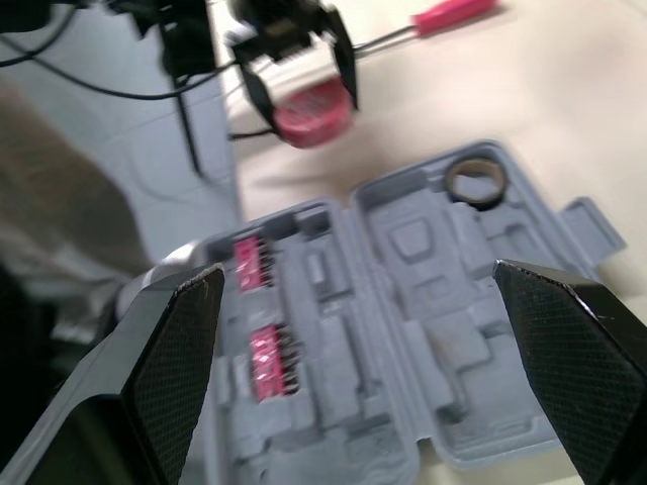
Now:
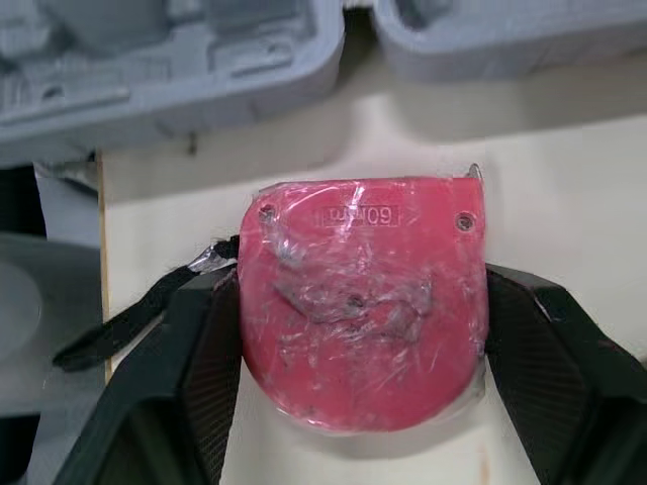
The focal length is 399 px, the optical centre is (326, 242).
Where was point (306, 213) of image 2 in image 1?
out of view
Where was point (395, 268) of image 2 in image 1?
out of view
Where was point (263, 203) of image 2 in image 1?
out of view
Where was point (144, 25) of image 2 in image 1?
[311, 433]
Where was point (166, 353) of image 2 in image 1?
on the gripper
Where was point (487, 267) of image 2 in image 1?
out of view
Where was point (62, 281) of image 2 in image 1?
out of view
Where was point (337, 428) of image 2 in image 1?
out of view
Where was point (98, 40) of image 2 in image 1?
[288, 443]
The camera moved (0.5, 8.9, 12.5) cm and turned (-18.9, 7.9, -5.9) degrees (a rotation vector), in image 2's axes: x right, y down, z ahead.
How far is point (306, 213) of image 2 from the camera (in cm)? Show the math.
Same point in image 1: out of view, so can't triangulate
Depth ≈ 8.9 cm
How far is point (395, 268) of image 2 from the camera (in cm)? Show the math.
Same point in image 1: out of view, so can't triangulate
Depth ≈ 8.5 cm
